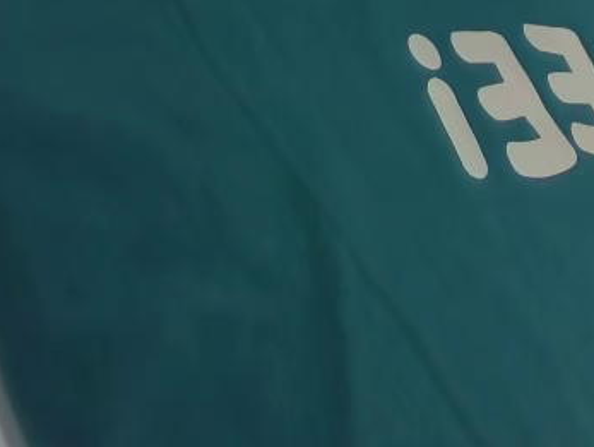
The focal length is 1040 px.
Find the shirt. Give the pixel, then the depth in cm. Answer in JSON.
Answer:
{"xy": [237, 208], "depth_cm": 23.5}

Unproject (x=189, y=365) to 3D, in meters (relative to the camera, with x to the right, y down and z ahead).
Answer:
(-0.022, 0.028, 0.209)

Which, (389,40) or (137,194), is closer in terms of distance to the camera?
(137,194)

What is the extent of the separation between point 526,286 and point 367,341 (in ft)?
0.217

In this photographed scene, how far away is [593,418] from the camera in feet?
0.912

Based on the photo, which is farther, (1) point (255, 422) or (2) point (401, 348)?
(2) point (401, 348)

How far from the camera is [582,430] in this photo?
0.273 m

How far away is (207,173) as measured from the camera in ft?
0.770

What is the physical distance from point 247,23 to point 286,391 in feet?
0.330

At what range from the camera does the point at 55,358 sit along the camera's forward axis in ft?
0.642

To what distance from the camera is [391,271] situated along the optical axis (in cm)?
25.8

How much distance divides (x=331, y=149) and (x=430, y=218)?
0.034 meters

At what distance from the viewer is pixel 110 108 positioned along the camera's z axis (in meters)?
0.225

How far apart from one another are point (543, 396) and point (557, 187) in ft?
0.253

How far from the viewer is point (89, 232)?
0.209 m

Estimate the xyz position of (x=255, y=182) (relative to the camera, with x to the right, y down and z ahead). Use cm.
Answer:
(-1.0, -1.0, 24.3)

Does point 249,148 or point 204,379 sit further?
point 249,148

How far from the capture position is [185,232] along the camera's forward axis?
223 mm
